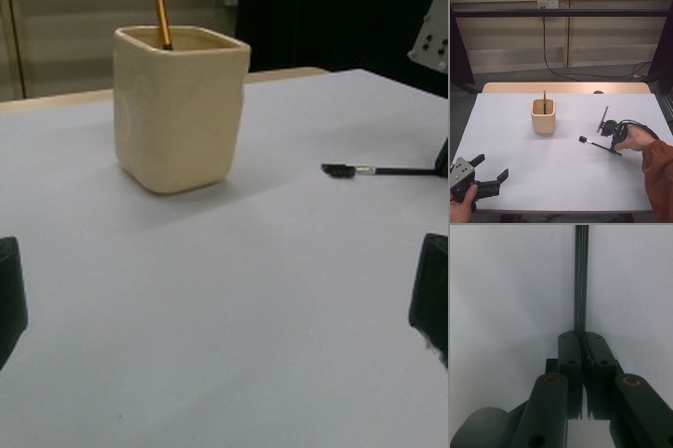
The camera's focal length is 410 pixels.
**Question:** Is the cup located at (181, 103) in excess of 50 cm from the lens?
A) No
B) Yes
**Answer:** A

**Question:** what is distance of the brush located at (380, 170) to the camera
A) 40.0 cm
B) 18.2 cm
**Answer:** A

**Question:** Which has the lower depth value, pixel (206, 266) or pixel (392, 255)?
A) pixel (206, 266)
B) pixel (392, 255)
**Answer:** A

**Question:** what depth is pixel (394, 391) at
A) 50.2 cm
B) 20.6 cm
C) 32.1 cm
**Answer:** B

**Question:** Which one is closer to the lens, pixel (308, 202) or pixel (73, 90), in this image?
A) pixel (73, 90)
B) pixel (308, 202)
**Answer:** B

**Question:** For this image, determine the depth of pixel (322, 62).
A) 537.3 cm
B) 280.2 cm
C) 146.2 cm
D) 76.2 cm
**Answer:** C

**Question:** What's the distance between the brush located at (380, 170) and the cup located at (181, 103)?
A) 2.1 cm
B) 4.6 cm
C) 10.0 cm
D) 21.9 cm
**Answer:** D

